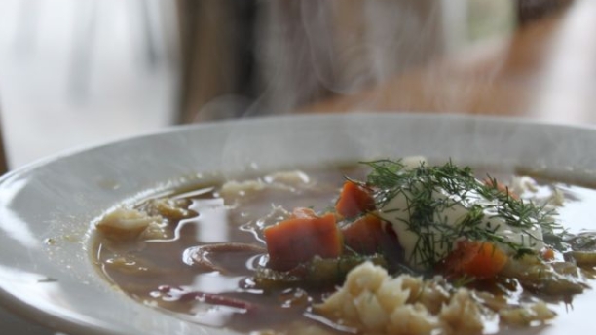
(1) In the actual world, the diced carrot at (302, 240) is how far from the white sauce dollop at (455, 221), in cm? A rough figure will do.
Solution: Approximately 4 centimetres.
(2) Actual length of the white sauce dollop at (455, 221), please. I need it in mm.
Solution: My estimate is 43 millimetres.
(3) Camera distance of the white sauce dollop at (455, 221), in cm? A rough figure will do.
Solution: Roughly 35 centimetres.
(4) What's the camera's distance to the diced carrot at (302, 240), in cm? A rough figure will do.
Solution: 35 centimetres, roughly.
